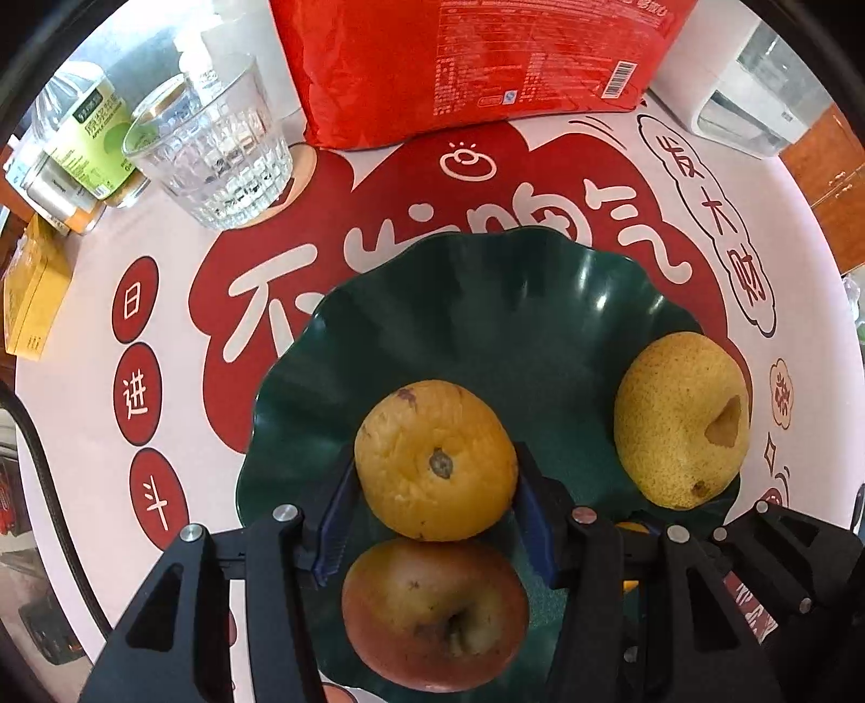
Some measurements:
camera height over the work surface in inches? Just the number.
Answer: 5.8
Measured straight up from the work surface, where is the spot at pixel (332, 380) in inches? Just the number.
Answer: 0.8
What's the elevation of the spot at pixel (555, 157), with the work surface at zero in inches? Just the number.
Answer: 0.0
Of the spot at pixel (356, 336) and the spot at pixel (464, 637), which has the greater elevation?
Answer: spot at pixel (464, 637)
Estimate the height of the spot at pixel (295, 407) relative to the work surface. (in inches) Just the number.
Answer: 0.9
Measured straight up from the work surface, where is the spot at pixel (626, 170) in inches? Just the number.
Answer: 0.0
